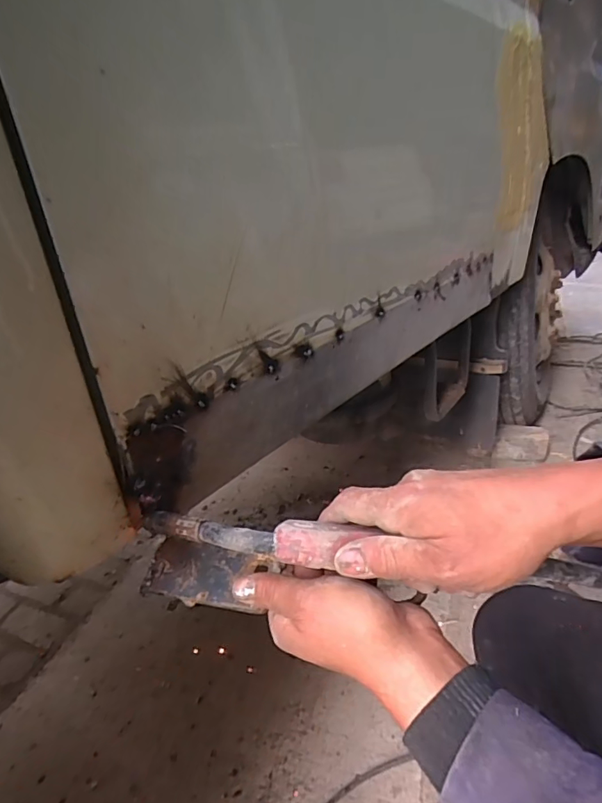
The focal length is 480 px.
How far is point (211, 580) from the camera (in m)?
0.378
